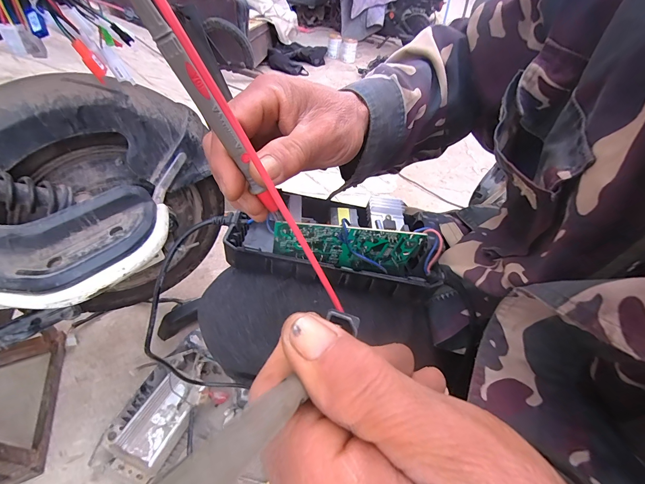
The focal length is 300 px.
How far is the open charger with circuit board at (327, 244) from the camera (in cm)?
26.1
